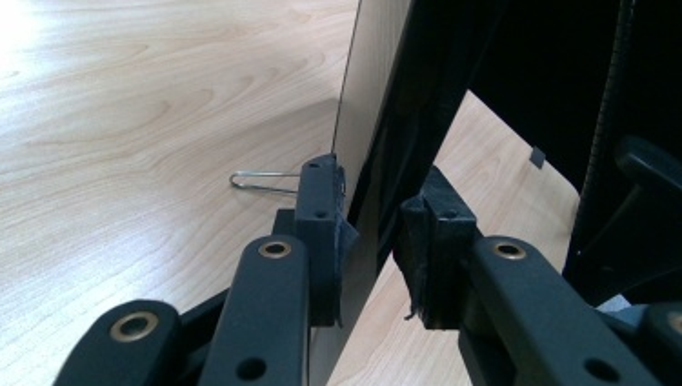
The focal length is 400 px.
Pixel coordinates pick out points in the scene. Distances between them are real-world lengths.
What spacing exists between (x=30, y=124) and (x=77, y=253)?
0.094 metres

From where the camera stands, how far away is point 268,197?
11.49 inches

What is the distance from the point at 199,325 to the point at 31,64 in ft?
0.941

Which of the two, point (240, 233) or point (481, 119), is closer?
point (240, 233)

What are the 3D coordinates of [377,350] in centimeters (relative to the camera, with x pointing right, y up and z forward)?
(2.4, -10.4, 26.5)

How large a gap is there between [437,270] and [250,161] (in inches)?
9.55

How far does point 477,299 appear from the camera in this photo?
7.5cm

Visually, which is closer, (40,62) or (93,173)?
(93,173)

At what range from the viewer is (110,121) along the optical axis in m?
0.262

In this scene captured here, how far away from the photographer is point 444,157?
1.453 feet

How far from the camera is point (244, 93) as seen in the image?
345 mm

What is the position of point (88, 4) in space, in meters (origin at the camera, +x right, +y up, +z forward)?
(-0.211, 0.157, 0.314)

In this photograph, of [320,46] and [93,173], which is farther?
[320,46]

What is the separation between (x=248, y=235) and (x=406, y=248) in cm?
19.3

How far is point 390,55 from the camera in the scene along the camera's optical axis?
0.082 metres

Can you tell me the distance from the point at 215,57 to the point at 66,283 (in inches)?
9.18

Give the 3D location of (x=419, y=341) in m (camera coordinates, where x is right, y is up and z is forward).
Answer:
(0.055, -0.106, 0.285)

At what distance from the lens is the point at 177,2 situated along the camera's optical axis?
372mm

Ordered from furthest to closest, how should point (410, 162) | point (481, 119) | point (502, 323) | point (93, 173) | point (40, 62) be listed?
point (481, 119), point (40, 62), point (93, 173), point (410, 162), point (502, 323)

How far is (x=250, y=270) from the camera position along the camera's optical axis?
6.8cm

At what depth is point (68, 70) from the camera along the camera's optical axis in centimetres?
26.9

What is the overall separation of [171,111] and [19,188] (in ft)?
0.372

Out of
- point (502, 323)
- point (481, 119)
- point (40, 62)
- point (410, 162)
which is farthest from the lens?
point (481, 119)
